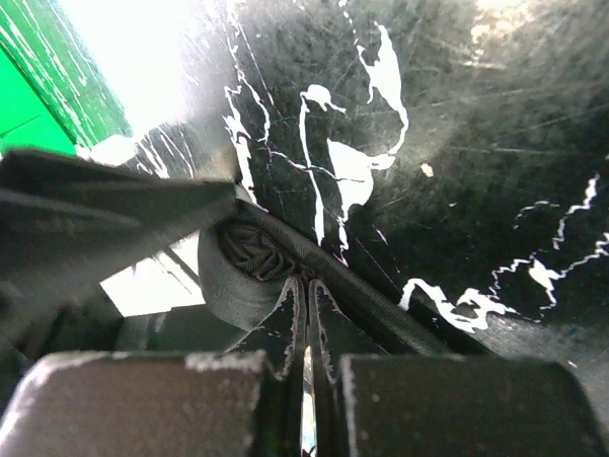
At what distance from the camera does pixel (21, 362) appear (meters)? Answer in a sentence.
From the viewpoint of this photo, pixel (21, 362) is 0.145 m away.
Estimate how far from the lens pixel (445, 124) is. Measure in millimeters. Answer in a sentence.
The distance from the camera to pixel (445, 124) is 66 mm.
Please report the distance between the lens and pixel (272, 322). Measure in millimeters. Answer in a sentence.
The depth of pixel (272, 322) is 100 mm.
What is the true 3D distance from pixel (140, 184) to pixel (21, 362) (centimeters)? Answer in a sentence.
Pixel (140, 184) and pixel (21, 362) sit about 7.9 cm from each other.
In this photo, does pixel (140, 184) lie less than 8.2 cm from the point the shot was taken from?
no
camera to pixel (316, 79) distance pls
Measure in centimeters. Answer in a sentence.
In this image, the depth of pixel (316, 79) is roughly 8.3 cm.
